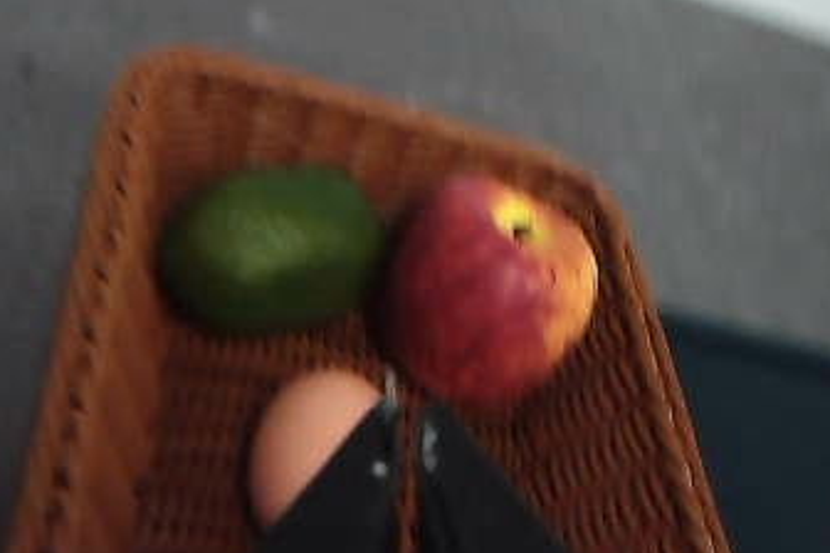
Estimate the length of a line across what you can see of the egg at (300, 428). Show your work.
Real span: about 4.5 cm
Opposite edges: (249, 489), (350, 371)
Span in the image = sqrt((350 - 249)^2 + (489 - 371)^2) = 155 px
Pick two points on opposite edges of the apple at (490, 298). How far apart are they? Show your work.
Real span: about 6.6 cm
Opposite edges: (396, 251), (575, 341)
Span in the image = sqrt((575 - 396)^2 + (341 - 251)^2) = 200 px
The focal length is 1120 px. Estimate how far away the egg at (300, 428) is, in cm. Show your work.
Distance = focal length * real span / span in the image = 1120 * 4.5 / 155 = 32.5 cm
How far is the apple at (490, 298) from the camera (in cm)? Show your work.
Distance = focal length * real span / span in the image = 1120 * 6.6 / 200 = 37.0 cm
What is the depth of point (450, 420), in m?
0.120
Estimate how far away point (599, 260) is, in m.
0.416
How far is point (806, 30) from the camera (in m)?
0.819
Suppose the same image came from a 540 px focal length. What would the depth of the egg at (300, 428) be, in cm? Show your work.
Distance = focal length * real span / span in the image = 540 * 4.5 / 155 = 15.7 cm
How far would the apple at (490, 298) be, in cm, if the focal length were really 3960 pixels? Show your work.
Distance = focal length * real span / span in the image = 3960 * 6.6 / 200 = 130.7 cm
